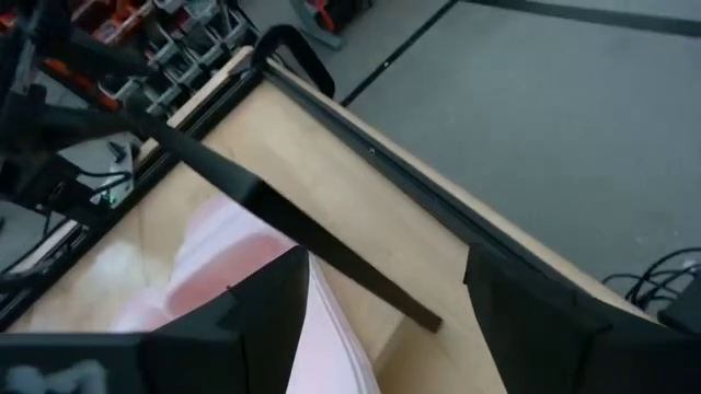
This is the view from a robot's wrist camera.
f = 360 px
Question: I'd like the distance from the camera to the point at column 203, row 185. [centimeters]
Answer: 52.1 centimeters.

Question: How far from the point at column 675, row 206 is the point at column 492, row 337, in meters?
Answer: 1.139 meters.

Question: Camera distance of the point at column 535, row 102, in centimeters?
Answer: 128.5 centimeters.

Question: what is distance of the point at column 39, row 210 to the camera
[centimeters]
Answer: 51.7 centimeters.

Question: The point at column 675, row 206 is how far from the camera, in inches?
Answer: 35.5 inches.

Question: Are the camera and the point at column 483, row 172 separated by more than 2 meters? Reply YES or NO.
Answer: NO.

